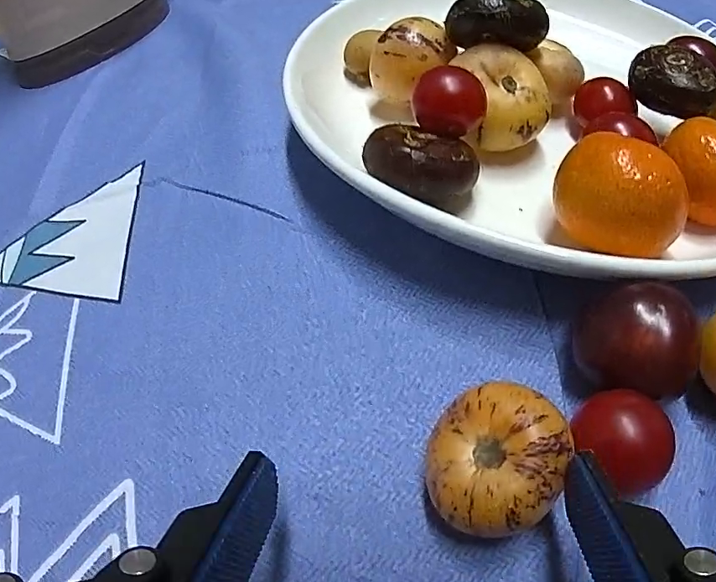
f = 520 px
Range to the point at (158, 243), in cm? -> 21.3 cm
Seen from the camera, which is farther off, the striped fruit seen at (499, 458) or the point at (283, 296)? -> The point at (283, 296)
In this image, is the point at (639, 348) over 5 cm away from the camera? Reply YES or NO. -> YES
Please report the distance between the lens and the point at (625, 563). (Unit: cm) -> 7.2 cm
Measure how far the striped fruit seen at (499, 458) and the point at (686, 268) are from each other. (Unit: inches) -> 3.3 in
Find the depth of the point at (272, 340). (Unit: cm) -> 17.7 cm
